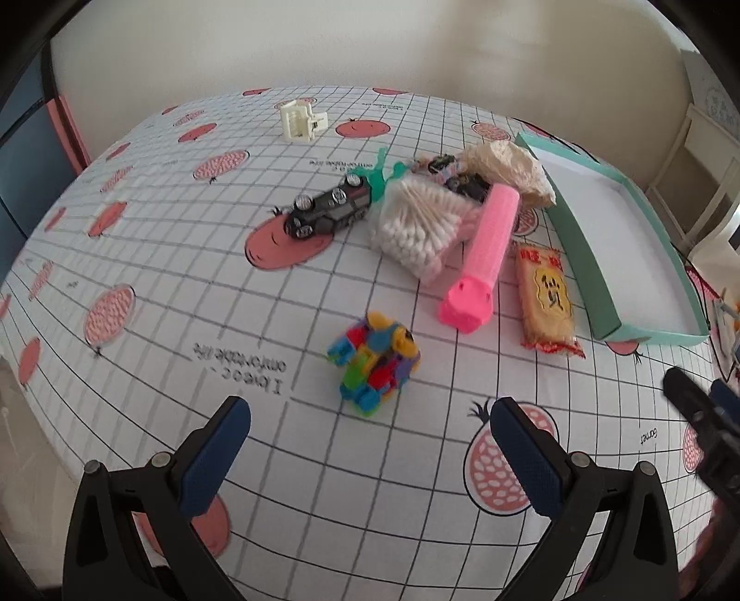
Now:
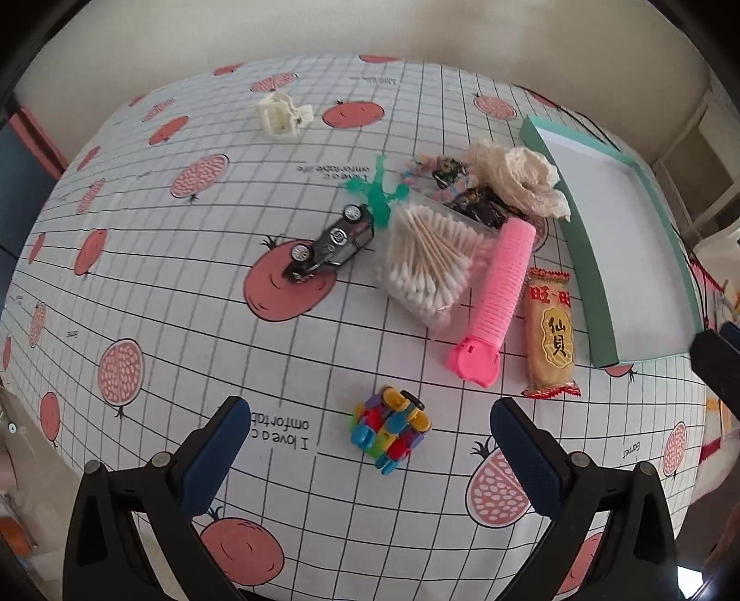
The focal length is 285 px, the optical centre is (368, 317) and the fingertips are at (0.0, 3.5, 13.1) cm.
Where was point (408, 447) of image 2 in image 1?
[392, 374]
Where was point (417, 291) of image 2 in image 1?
[408, 237]
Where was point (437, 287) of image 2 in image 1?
[427, 235]
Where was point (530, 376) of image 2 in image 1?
[528, 335]
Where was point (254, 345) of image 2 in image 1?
[245, 290]
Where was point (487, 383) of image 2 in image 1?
[480, 320]
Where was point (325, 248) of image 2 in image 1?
[325, 202]
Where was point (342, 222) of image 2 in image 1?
[344, 187]
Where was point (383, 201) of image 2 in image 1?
[382, 182]
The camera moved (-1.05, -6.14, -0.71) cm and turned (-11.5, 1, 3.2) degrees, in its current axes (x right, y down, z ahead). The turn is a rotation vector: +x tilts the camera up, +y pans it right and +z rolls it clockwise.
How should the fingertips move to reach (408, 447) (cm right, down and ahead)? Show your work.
Same point in image 1: (392, 374)
Lens distortion: small
Corrected for the turn = (392, 374) rotated by (11.5, -1, -3.2) degrees = (388, 315)
Parallax in y = 315 - 447 = -132 px
Pixels from centre = 315 - 317 = -2 px
Depth = (focal length * move down - pixels from centre * move ahead) / parallax = (285 * (-6.14) - (-2) * (-0.71)) / (-132) = (-1749.9 - 1.42) / (-132) = -1751.32 / (-132) = 13.3 cm
Right of the camera ≈ 2.0 cm
Down from the camera ≈ 6.6 cm
Offset = (right, down, depth) - fingertips = (2.0, 6.6, 13.3) - (0.0, 3.5, 13.1) = (2.0, 3.1, 0.2) cm
Between the fingers? no
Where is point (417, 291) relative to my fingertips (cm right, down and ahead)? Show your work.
Same point in image 1: (408, 237)
Lens distortion: small
Corrected for the turn = (408, 237) rotated by (11.5, -1, -3.2) degrees = (399, 169)
Parallax in y = 169 - 291 = -122 px
Pixels from centre = 169 - 317 = -148 px
Depth = (focal length * move down - pixels from centre * move ahead) / parallax = (285 * (-6.14) - (-148) * (-0.71)) / (-122) = (-1749.9 - 105.08) / (-122) = -1854.98 / (-122) = 15.2 cm
Right of the camera = (x - centre x) * depth / focal length = (417 - 368) * 15.2 / 285 = 2.6 cm
Down from the camera = (y - centre y) * depth / focal length = (291 - 317) * 15.2 / 285 = -1.4 cm
Offset = (right, down, depth) - fingertips = (2.6, -1.4, 15.2) - (0.0, 3.5, 13.1) = (2.6, -4.9, 2.1) cm
Between the fingers? no
